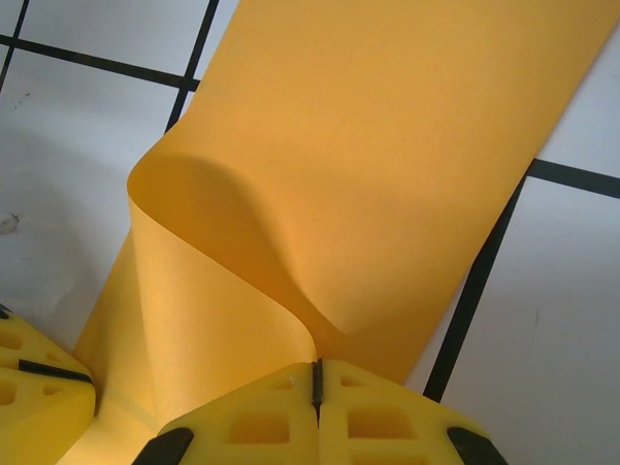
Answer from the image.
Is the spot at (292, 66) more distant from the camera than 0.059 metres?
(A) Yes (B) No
A

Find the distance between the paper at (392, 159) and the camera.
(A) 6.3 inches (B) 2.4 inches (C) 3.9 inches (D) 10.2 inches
C

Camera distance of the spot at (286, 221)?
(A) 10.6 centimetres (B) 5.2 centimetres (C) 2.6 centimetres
A

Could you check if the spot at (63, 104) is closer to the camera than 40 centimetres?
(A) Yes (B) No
A

